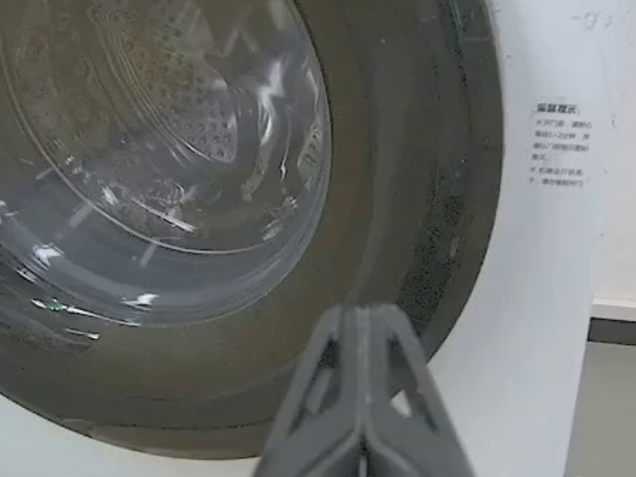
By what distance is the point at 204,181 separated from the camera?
1.674 feet

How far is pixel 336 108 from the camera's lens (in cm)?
38.9

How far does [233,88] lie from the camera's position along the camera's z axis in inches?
18.66

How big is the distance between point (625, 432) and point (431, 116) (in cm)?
65.5

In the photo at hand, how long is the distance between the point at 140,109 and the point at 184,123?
33 millimetres

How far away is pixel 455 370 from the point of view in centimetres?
45.8

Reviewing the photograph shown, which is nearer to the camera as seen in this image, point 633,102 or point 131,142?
point 131,142

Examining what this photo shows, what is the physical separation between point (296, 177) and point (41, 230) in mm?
209

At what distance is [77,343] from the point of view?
520 mm

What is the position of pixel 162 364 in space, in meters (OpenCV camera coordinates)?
(-0.113, 0.092, 0.506)

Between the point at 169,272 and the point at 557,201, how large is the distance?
295 millimetres

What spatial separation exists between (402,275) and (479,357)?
0.095 meters

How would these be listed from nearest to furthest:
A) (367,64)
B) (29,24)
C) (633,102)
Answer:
(367,64) < (29,24) < (633,102)

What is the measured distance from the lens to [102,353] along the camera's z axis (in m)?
0.517

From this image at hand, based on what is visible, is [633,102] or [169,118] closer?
[169,118]

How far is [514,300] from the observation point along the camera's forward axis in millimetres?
422

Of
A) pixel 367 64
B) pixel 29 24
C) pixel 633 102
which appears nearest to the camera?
pixel 367 64

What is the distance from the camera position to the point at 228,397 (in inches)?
19.15

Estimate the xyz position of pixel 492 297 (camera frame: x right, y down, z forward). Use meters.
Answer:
(0.108, 0.037, 0.426)

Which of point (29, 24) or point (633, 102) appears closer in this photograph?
point (29, 24)

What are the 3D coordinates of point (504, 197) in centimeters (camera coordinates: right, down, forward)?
(10.7, -2.3, 39.5)

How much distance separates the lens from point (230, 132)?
1.604 ft

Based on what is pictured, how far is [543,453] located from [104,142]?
38.5 cm
